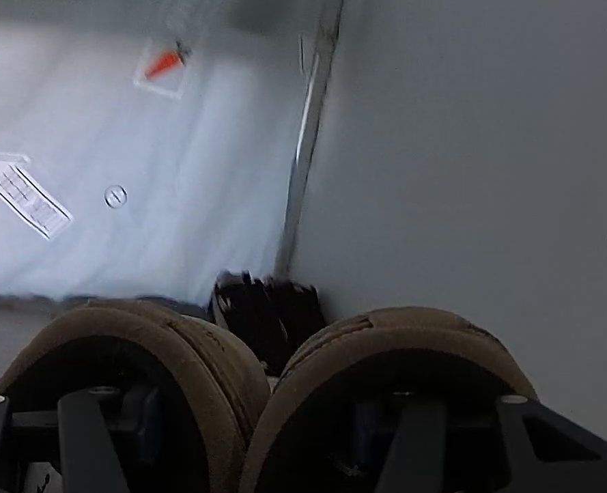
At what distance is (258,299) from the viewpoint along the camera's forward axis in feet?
2.349

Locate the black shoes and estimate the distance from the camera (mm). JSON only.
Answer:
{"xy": [267, 308], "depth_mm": 704}

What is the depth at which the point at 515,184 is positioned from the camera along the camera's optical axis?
49.9 cm

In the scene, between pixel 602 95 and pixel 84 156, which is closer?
pixel 602 95

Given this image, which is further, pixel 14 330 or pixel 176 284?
pixel 176 284

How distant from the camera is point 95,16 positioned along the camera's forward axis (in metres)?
0.574

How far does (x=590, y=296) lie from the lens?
41.7 centimetres

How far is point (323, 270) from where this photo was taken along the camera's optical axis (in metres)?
0.785

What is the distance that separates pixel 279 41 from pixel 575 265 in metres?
0.525

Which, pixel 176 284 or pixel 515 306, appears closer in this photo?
pixel 515 306

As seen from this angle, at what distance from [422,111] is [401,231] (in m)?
0.156

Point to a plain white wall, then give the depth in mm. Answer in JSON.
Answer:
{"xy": [560, 56], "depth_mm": 445}

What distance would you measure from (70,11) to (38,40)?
0.056 metres

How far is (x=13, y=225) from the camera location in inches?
23.07

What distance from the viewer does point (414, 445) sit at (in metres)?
0.074

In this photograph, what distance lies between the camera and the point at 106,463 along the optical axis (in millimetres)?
65

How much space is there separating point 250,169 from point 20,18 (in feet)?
1.324

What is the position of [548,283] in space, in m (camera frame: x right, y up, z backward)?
(0.242, -0.036, -0.460)

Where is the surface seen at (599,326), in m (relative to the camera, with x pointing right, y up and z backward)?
(0.272, -0.072, -0.407)
